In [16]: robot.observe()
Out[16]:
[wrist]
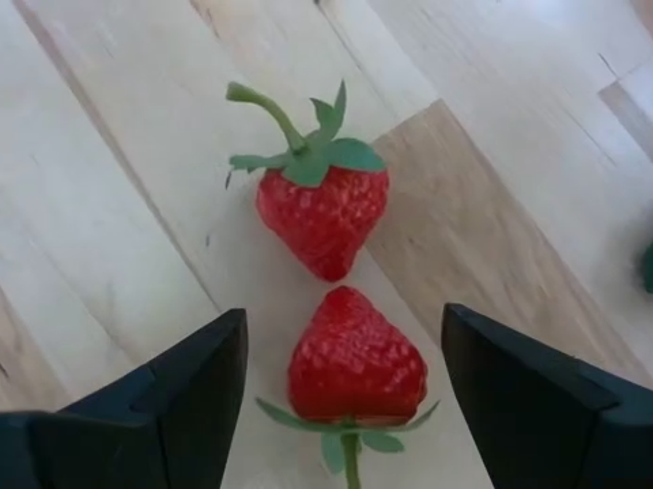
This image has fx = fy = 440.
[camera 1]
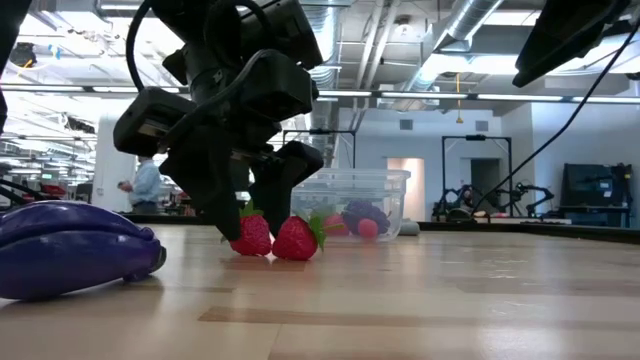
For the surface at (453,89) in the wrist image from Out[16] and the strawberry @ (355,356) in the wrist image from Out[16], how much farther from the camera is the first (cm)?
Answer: ~4.4cm.
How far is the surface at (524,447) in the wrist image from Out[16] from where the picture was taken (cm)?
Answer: ~7.4cm.
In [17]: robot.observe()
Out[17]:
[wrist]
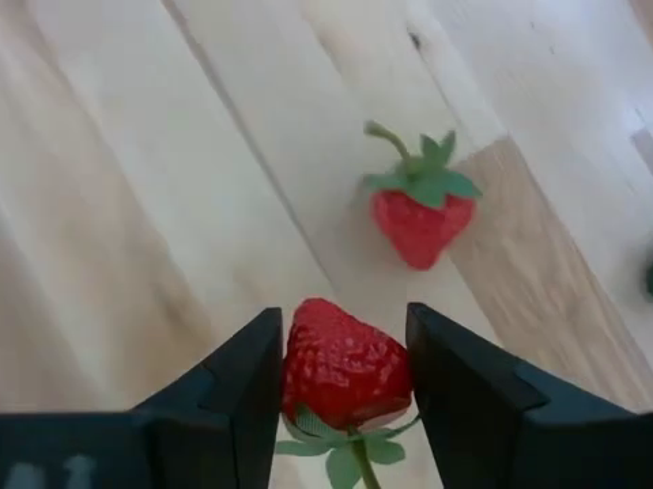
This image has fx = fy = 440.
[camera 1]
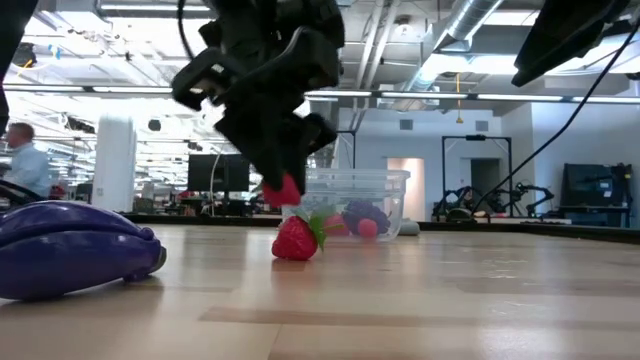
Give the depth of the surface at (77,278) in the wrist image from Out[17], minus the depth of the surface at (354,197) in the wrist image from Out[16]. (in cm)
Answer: 5.0cm.
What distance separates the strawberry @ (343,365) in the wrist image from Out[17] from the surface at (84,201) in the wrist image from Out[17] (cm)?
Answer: ~11.4cm.
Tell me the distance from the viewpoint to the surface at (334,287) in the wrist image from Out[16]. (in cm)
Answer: ~12.2cm.
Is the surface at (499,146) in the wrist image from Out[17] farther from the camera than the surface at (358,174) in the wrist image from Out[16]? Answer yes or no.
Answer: Yes.
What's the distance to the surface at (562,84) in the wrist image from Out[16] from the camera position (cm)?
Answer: ~14.1cm.
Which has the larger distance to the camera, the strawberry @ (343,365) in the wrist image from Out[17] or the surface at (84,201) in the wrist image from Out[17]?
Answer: The surface at (84,201) in the wrist image from Out[17].
